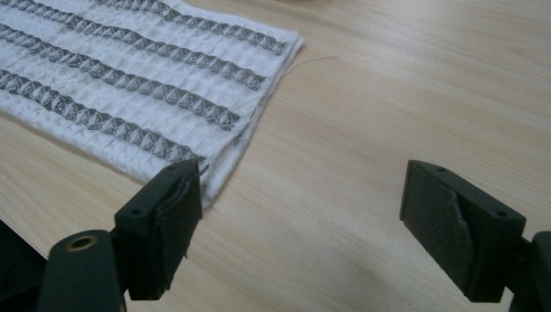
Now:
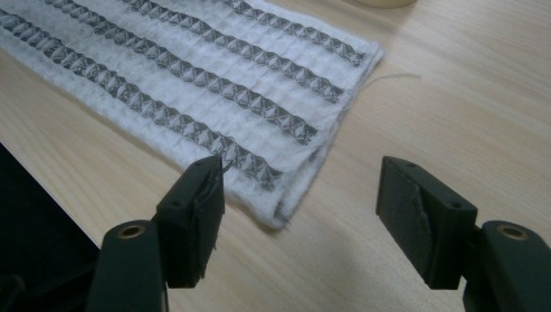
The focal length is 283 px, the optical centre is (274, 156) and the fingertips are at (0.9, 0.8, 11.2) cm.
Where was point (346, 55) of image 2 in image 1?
[269, 46]
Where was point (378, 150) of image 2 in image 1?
[300, 127]
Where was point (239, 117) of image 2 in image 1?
[167, 114]
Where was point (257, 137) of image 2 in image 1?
[184, 129]
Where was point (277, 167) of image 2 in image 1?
[201, 153]
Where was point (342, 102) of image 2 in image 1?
[264, 88]
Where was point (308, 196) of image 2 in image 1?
[233, 177]
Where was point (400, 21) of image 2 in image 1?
[322, 10]
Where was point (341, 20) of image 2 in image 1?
[266, 15]
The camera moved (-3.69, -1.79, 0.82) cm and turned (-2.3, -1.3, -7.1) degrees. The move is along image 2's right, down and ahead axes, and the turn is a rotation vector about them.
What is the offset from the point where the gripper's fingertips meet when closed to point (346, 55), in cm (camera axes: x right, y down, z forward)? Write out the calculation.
In image 1: (269, 46)
Lens distortion: small
Corrected for the turn = (269, 46) rotated by (2.3, 1.3, 7.1) degrees = (290, 33)
Parallax in x = 290 - 346 = -56 px
Pixels from centre = 290 - 274 = 16 px
Depth = (focal length × move right - pixels from centre × move ahead) / parallax = (283 × (-3.69) - 16 × 0.82) / (-56) = (-1044.27 - 13.12) / (-56) = -1057.39 / (-56) = 18.9 cm
Right of the camera = (x - centre x) × depth / focal length = (346 - 274) × 18.9 / 283 = 4.8 cm
Down from the camera = (y - centre y) × depth / focal length = (55 - 156) × 18.9 / 283 = -6.7 cm
From the fingertips = (right, down, depth) - fingertips = (4.8, -6.7, 18.9) - (0.9, 0.8, 11.2) = (3.9, -7.5, 7.7) cm
Between the fingers? no
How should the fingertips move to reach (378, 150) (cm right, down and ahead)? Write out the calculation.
In image 1: (300, 127)
Lens distortion: small
Corrected for the turn = (300, 127) rotated by (2.3, 1.3, 7.1) degrees = (311, 119)
Parallax in x = 311 - 378 = -67 px
Pixels from centre = 311 - 274 = 37 px
Depth = (focal length × move right - pixels from centre × move ahead) / parallax = (283 × (-3.69) - 37 × 0.82) / (-67) = (-1044.27 - 30.34) / (-67) = -1074.61 / (-67) = 16.0 cm
Right of the camera = (x - centre x) × depth / focal length = (378 - 274) × 16.0 / 283 = 5.9 cm
Down from the camera = (y - centre y) × depth / focal length = (150 - 156) × 16.0 / 283 = -0.3 cm
From the fingertips = (right, down, depth) - fingertips = (5.9, -0.3, 16.0) - (0.9, 0.8, 11.2) = (5.0, -1.1, 4.8) cm
Between the fingers? no
